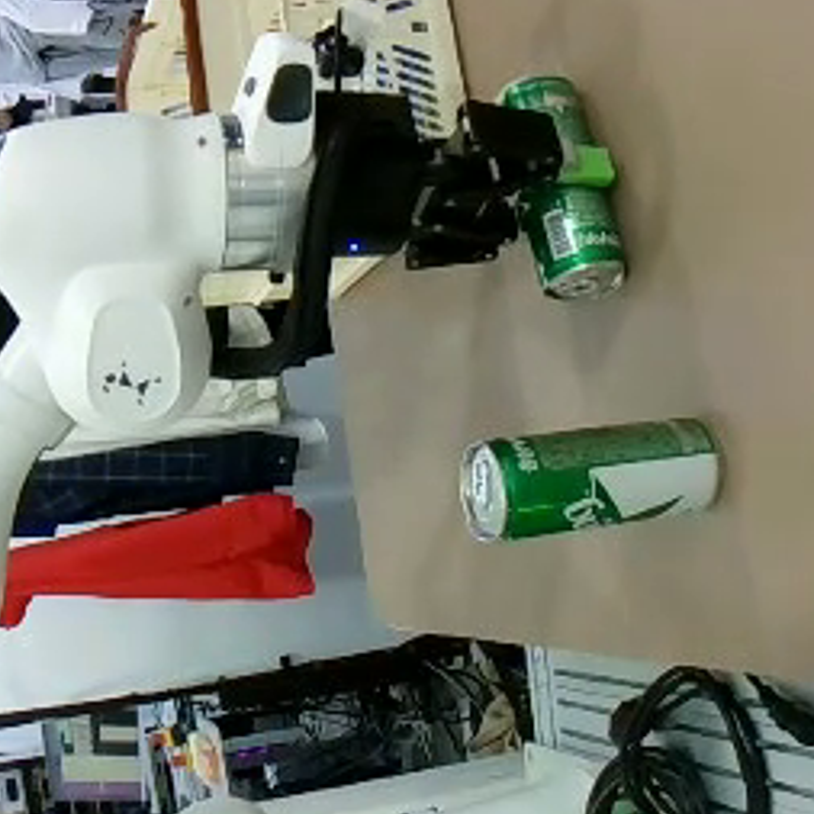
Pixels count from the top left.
Operator: Would you say the can @ (x=532, y=487) is wider than 0.02 m? Yes or no?
Robot: yes
Operator: how long the can @ (x=532, y=487) is?
Robot: Around 0.140 m, longest side.
